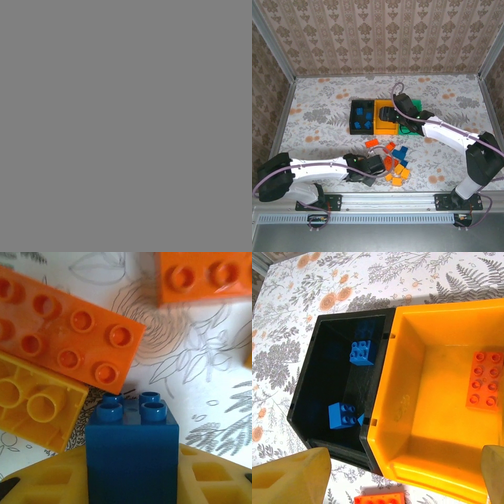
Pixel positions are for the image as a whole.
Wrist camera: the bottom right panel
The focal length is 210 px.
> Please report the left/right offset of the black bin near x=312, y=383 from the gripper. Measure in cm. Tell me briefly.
That's 11.7 cm to the left.
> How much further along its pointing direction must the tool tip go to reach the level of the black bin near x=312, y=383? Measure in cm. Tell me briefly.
The black bin near x=312, y=383: 16.8 cm.
